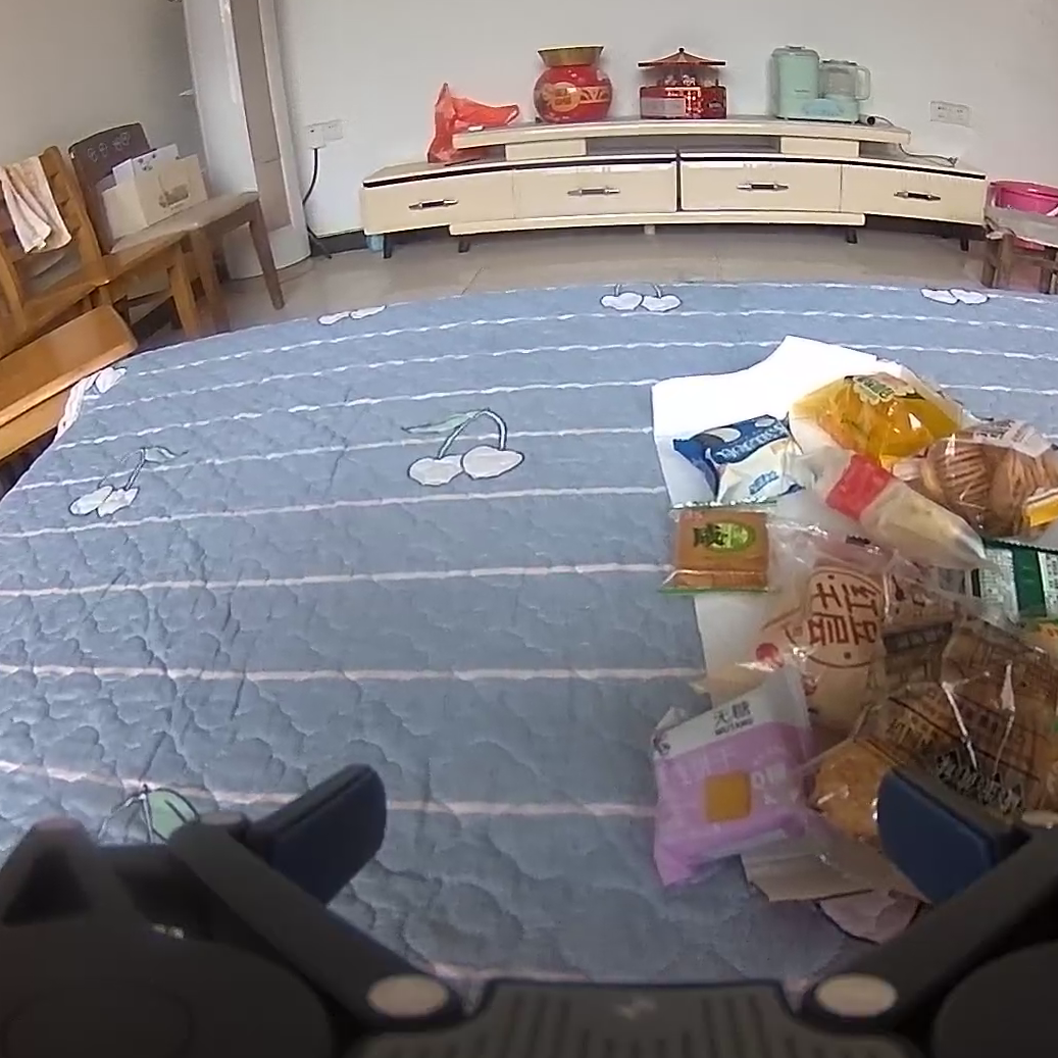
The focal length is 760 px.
Query: distance camera the blue quilt @ (x=374, y=536)
Tell me briefly.
Result: Looks like 39.2 centimetres.
Query: Set the gripper width for the lilac packet @ (x=732, y=765): how wide is it? Tell me briefly.
Result: Roughly 5.2 centimetres.
Query: How far apart are the snack bag @ (x=885, y=415) and the lilac packet @ (x=732, y=765) in real space, point to point? Tell me briefly.
Result: Straight line: 23.4 centimetres.
Query: I'd like the distance from the camera to the lilac packet @ (x=732, y=765). Tell me briefly.
Result: It's about 23.2 centimetres away.
Query: Where along the depth axis is the snack bag @ (x=885, y=415), counting from the camera? Tell me briefly.
Result: About 38.2 centimetres.
